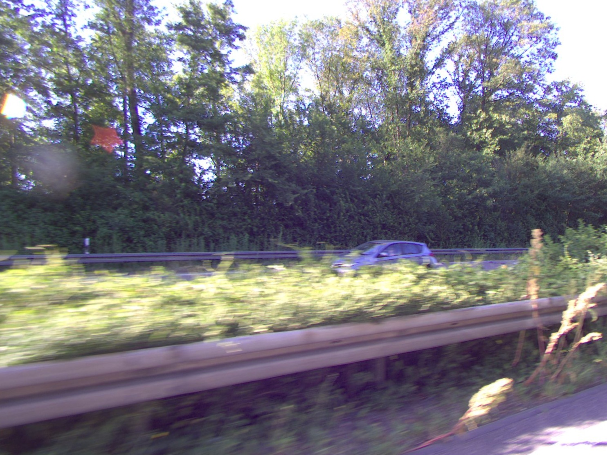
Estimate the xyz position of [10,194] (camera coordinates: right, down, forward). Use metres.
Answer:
(-11.65, -1.26, 16.40)

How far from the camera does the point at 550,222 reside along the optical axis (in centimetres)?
3342

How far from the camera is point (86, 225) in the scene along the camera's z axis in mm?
16896

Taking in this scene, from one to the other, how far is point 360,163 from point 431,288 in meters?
22.2

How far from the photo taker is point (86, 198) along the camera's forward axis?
56.7ft

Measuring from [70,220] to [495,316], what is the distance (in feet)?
56.4

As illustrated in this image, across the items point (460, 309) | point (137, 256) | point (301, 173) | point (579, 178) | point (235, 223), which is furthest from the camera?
point (579, 178)

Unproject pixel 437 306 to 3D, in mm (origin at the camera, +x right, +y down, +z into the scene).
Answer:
(1199, 685, 3574)

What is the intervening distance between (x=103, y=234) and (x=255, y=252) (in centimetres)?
632

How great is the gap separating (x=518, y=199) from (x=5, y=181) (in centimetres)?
3309

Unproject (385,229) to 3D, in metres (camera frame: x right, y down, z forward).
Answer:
(5.09, 0.13, 24.91)

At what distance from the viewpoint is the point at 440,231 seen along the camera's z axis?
89.7ft

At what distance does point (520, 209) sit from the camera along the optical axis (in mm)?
31913

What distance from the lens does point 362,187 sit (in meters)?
24.8

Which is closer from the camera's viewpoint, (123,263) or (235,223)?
(123,263)

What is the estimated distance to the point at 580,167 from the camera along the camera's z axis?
37151 mm

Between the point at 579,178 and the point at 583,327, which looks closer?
the point at 583,327

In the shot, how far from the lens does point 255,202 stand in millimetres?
23923

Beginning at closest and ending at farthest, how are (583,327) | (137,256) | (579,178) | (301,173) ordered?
1. (583,327)
2. (137,256)
3. (301,173)
4. (579,178)

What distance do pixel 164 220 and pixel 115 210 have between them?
6.68ft

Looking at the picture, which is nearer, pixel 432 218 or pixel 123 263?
pixel 123 263

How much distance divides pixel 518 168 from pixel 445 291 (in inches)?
1387

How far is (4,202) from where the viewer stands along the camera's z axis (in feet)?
52.0
